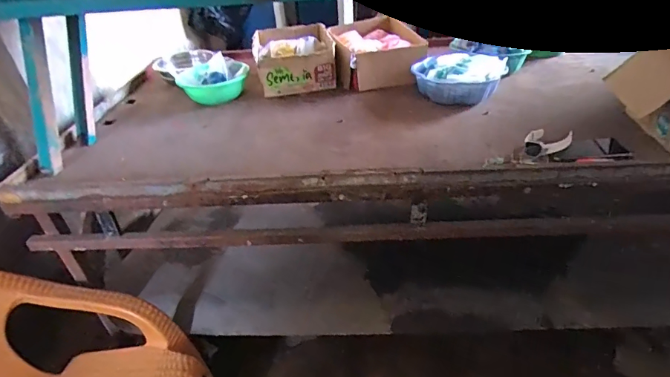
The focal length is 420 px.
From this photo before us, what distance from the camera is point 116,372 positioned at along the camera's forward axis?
3.608 feet

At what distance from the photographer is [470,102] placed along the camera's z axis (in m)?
1.171

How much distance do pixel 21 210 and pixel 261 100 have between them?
745 millimetres

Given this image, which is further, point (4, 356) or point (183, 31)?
point (183, 31)

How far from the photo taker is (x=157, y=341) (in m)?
1.122

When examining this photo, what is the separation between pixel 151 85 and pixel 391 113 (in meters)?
0.878

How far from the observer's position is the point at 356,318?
4.184ft

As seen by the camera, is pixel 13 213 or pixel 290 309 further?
pixel 290 309

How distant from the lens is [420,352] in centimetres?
121.5

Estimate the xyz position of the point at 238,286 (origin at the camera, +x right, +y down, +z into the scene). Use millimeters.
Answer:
(-312, 314, 1342)

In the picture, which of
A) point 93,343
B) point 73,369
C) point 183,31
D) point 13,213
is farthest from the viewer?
point 183,31

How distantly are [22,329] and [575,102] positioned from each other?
1.600m

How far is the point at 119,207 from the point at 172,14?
72.03 inches

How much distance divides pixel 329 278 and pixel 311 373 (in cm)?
29.0

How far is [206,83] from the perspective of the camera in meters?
1.377

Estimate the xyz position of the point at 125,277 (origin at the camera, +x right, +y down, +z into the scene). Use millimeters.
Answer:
(-721, 305, 1435)

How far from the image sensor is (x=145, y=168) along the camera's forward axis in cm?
109.8

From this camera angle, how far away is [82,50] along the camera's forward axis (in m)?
1.228

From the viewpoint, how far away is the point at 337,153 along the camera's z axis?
1.127 m

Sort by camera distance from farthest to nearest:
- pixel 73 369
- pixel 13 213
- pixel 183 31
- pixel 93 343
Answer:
pixel 183 31
pixel 93 343
pixel 73 369
pixel 13 213

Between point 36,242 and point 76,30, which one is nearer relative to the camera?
point 36,242

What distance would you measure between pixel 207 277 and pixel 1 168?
2.690ft

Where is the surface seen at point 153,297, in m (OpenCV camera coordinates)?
(-0.561, 0.336, 1.289)
